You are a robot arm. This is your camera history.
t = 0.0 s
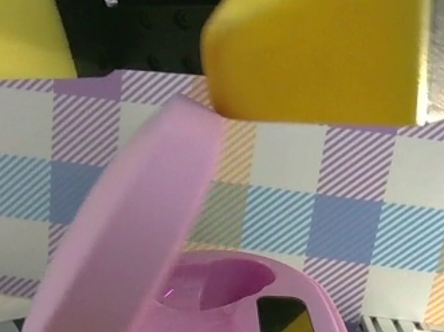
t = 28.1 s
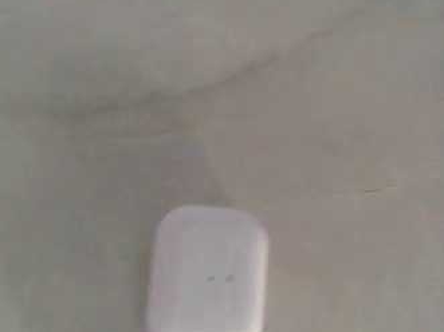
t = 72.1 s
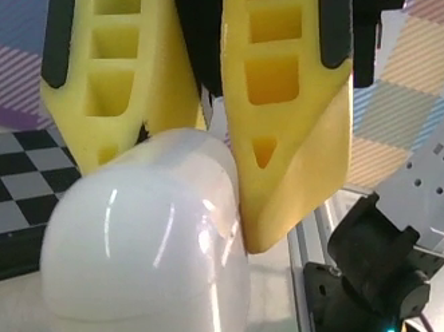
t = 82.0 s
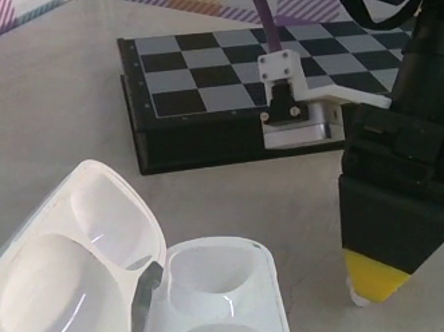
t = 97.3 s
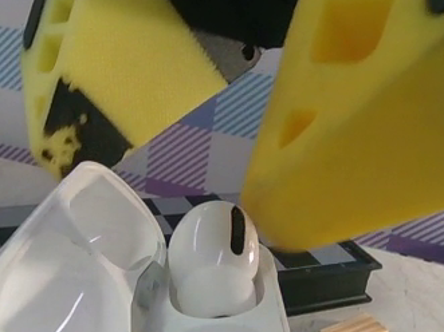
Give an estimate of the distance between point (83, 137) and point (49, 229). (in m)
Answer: 0.059
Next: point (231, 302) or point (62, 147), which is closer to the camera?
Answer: point (231, 302)
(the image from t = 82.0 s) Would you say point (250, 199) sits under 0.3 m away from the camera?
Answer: No.
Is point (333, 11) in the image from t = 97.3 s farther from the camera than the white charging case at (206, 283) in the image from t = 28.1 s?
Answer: No.
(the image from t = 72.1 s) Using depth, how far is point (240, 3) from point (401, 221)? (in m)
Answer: 0.341
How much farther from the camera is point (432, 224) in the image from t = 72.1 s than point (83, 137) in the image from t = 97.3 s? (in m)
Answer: 0.272
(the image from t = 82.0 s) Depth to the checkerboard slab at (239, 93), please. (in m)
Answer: 0.448
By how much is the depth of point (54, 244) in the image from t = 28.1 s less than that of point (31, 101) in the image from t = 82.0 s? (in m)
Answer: 0.309
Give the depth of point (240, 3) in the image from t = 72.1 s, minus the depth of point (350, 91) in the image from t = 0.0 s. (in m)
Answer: 0.025
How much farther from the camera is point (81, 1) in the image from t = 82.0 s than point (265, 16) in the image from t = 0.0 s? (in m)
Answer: 0.678
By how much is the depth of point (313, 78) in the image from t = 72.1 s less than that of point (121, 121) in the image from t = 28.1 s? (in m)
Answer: 0.131
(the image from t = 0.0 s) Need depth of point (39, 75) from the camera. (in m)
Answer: 0.167
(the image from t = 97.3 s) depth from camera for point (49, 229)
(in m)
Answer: 0.070
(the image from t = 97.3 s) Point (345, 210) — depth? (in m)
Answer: 0.073
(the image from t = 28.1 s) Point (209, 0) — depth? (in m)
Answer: 0.254
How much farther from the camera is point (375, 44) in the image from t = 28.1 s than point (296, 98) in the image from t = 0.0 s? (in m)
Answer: 0.180
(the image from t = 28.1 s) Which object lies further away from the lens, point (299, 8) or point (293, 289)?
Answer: point (299, 8)
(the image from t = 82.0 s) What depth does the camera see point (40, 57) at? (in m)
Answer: 0.605
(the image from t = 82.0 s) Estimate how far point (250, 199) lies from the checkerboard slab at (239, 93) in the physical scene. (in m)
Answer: 0.101
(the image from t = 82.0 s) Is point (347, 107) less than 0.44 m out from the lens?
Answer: Yes.
